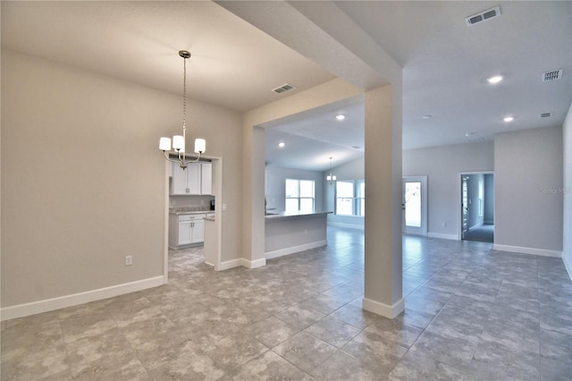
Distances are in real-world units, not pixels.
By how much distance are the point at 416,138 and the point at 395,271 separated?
5.18m

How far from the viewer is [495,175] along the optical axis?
6.24 m

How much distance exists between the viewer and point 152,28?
2.37 metres

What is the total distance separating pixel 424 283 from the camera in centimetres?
395

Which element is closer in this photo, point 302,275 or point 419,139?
point 302,275

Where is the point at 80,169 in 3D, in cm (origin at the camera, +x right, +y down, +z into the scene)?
(-253, -26, 319)

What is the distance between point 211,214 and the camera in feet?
22.3

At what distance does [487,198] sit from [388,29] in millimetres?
13108

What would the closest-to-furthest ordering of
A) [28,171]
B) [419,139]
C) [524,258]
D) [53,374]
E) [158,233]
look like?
[53,374] → [28,171] → [158,233] → [524,258] → [419,139]

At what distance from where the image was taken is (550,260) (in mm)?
5266

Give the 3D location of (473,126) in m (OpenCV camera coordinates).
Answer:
(4.11, -1.40, 5.68)

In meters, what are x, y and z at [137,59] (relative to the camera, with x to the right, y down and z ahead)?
(-1.69, -1.49, 2.95)

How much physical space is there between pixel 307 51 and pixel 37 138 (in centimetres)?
312

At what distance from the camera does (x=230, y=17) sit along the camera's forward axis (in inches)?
87.7

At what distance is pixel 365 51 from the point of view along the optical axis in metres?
2.42

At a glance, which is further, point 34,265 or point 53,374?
point 34,265

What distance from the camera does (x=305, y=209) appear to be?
1152cm

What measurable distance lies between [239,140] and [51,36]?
9.30 feet

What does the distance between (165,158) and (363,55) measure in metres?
2.99

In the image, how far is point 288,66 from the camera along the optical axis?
314 cm

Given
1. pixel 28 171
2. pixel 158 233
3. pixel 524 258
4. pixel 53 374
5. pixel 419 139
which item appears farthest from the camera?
pixel 419 139

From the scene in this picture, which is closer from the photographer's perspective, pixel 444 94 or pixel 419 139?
pixel 444 94

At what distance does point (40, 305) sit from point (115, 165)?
1778 mm
